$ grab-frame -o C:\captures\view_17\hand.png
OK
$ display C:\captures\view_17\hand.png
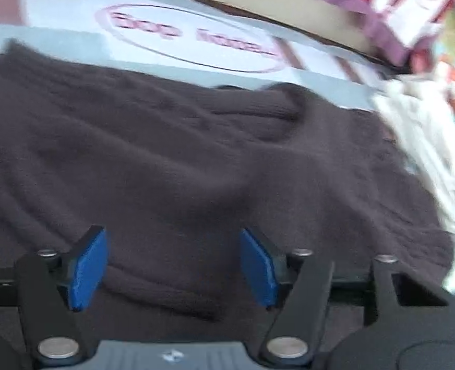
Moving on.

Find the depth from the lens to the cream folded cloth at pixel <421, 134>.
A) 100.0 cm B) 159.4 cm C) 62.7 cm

C)

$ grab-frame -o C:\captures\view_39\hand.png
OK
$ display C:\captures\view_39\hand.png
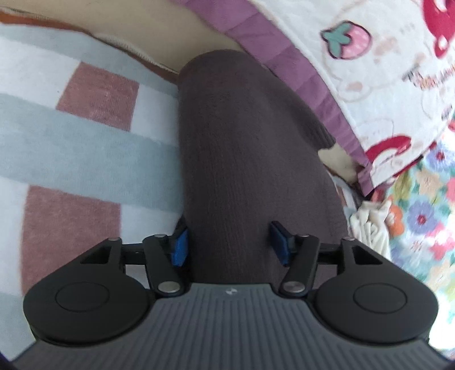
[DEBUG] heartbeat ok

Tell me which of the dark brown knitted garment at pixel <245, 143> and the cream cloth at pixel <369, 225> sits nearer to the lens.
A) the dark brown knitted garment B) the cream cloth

A)

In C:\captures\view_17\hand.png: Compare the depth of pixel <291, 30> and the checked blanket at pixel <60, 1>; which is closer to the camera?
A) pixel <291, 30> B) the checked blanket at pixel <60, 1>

B)

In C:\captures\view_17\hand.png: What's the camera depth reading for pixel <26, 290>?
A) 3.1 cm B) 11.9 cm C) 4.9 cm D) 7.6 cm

D)

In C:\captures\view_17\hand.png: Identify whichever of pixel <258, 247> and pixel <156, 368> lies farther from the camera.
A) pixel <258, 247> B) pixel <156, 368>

A)

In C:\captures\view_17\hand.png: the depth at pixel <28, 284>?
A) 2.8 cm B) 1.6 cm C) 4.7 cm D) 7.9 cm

D)

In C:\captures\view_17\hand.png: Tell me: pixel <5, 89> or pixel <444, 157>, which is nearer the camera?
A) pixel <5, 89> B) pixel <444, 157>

A)

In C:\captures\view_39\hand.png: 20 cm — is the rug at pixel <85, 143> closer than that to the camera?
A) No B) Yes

B)

